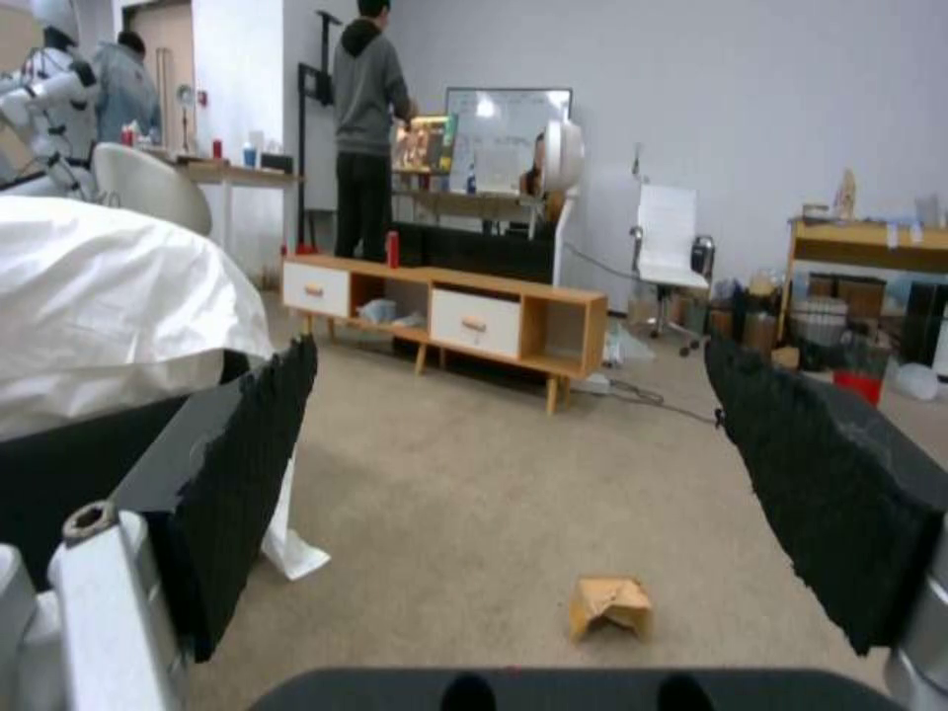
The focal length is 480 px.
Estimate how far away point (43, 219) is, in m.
0.66
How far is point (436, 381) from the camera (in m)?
2.31
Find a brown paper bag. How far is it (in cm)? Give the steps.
Location: (613, 605)
Edges: (568, 609), (652, 609)
Size in the image = 652 - 568 = 84 px
Actual size ≈ 15.8 cm
Distance from the camera = focal length × actual size / size in the image = 480 × 15.8 / 84 = 90.3 cm
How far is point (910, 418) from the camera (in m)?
2.43
